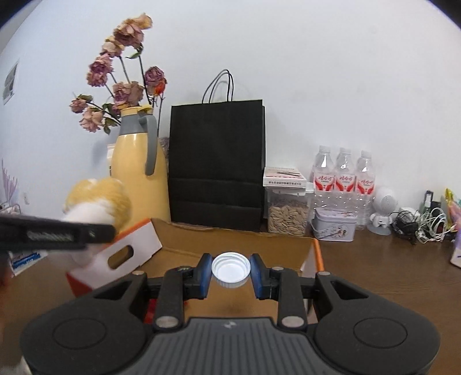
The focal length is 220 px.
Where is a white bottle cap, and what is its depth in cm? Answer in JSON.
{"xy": [230, 270], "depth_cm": 12.9}
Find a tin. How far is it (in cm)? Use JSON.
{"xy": [334, 228], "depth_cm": 47.2}
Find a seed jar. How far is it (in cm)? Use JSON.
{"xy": [288, 213], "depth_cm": 49.9}
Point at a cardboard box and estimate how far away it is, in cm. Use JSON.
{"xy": [230, 239], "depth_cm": 38.6}
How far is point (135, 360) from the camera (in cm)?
3.8
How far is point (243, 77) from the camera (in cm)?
54.6
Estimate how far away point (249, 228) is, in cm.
54.3
